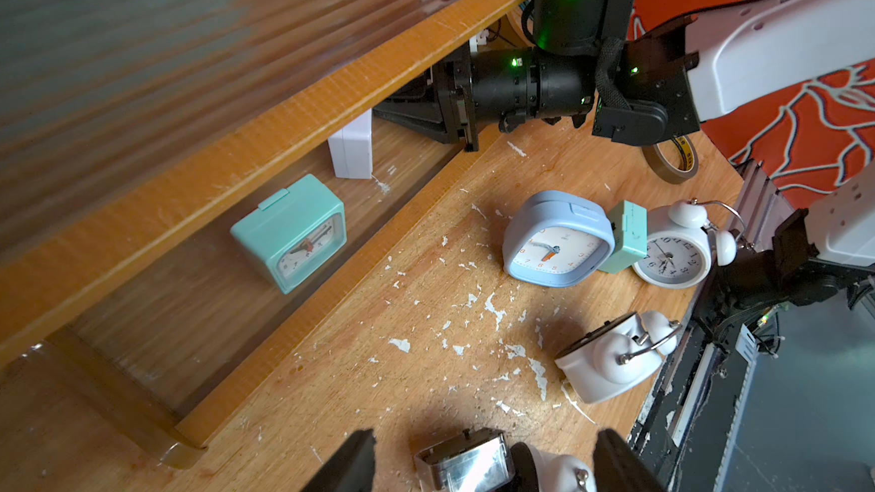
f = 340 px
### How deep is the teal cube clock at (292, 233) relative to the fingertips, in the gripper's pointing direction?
5.0 in ahead.

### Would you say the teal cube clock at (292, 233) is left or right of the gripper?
Left!

